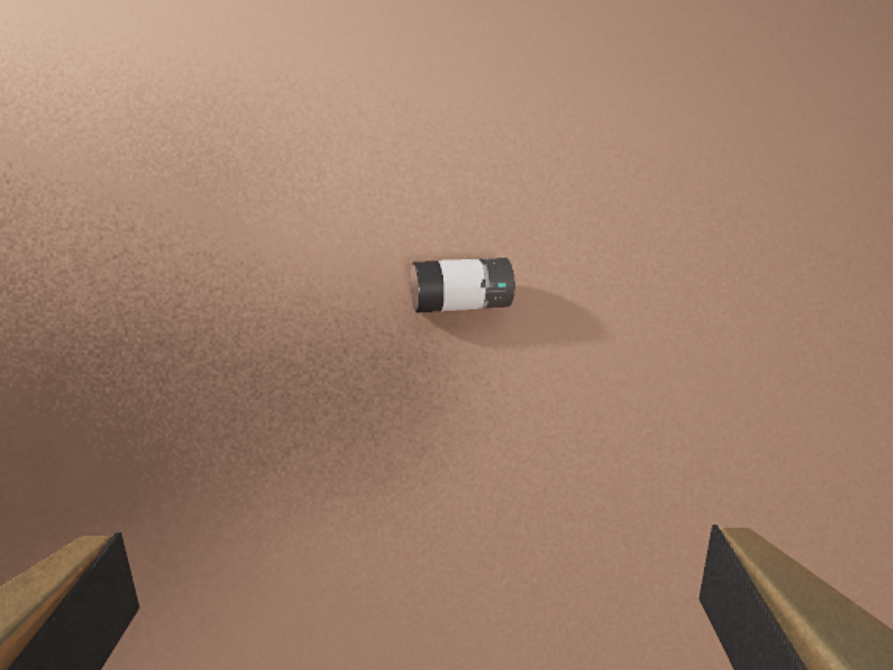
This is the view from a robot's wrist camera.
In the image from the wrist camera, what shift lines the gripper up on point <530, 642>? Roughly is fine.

Right by 4 cm, down by 14 cm.

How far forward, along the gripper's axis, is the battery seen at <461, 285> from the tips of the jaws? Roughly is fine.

22 cm.

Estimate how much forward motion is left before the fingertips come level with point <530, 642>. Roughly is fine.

12 cm.

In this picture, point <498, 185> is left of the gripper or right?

Right.

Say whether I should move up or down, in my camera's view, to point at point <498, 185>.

Up.

